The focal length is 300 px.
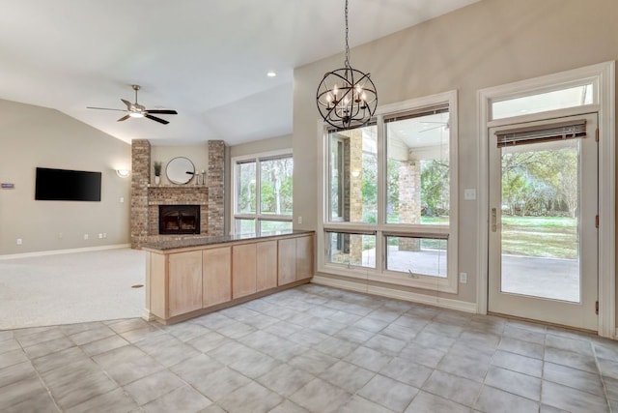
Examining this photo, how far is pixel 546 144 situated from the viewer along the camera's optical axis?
3.22 m

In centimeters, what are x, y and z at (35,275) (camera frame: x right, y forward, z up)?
(-489, 544, -123)

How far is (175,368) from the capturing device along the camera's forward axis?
7.59 feet

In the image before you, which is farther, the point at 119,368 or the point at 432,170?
the point at 432,170

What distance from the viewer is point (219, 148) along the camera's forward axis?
8.62 meters

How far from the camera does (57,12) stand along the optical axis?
3564mm

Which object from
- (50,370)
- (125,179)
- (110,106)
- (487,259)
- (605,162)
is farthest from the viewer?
(125,179)

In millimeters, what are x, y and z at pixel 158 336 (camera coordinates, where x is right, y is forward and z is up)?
(-1439, 2916, -1240)

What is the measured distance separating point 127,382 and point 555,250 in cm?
405

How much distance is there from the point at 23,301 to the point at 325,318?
399 cm

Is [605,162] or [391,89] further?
[391,89]

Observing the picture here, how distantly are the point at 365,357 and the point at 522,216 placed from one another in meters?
2.36

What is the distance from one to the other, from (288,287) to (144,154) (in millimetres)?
6619

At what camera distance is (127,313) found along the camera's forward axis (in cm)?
354

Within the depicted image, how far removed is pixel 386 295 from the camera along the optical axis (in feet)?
13.7

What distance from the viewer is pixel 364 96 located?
2746mm

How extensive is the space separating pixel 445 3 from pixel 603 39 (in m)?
1.56

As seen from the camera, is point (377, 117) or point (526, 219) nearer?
point (526, 219)

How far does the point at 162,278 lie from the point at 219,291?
700 mm

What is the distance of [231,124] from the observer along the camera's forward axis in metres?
7.66

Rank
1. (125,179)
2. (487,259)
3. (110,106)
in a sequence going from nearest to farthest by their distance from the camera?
(487,259)
(110,106)
(125,179)

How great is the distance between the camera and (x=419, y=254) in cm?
401

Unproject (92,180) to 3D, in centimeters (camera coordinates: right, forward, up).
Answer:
(-577, 810, 69)
